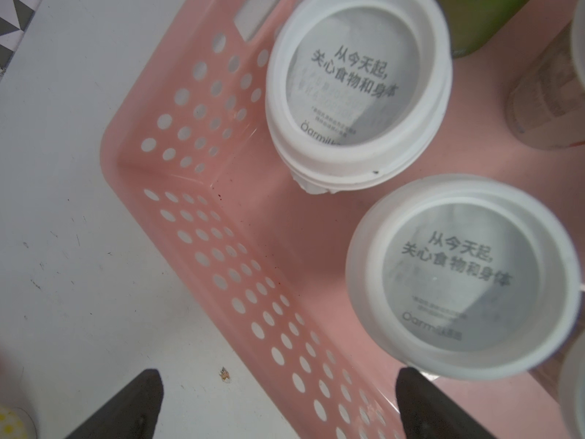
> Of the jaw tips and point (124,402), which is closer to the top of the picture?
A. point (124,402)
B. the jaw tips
B. the jaw tips
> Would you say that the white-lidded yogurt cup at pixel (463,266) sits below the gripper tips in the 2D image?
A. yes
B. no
B. no
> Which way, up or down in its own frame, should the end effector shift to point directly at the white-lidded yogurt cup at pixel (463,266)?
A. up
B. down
A. up
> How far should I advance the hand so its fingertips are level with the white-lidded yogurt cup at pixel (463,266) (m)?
0.012 m
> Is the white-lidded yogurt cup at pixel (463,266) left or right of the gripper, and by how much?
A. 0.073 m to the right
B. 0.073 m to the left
A. 0.073 m to the right
